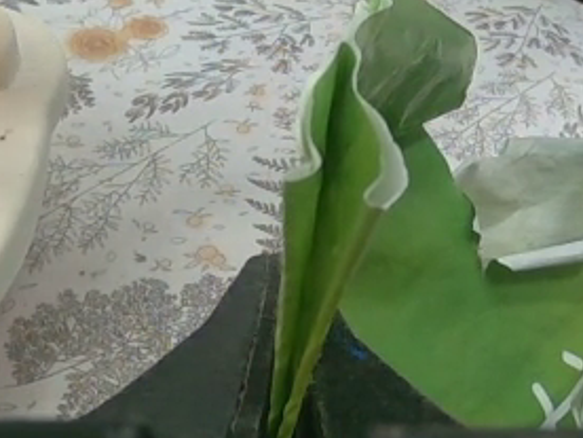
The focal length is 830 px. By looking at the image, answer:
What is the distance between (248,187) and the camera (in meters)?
0.50

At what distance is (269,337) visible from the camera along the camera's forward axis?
0.342ft

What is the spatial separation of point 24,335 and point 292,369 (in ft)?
1.13

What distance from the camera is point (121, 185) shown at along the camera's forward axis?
489mm

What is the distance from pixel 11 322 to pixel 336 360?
0.35 metres

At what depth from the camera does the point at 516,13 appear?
0.69m

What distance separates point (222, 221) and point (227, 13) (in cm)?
21.3

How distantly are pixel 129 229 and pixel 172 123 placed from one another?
0.09 metres

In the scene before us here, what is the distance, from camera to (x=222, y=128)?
538 millimetres

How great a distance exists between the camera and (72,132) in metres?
0.51

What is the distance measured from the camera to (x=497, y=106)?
60.1 cm

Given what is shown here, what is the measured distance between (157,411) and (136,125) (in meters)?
0.46

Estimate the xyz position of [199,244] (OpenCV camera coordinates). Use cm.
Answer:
(-5.2, 1.4, 46.7)

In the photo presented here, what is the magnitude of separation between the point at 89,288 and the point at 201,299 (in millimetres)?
59

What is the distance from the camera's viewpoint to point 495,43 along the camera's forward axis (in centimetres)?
66.0

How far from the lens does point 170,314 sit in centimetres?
43.3

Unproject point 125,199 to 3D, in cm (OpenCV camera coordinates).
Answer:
(-9.6, -1.1, 48.1)

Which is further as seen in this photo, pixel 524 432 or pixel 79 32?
pixel 79 32

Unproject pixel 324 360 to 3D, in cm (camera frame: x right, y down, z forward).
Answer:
(0.4, 1.6, 9.7)
